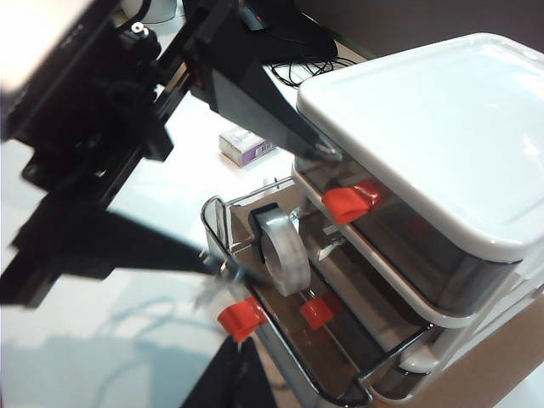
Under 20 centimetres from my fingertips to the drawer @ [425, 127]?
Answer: yes
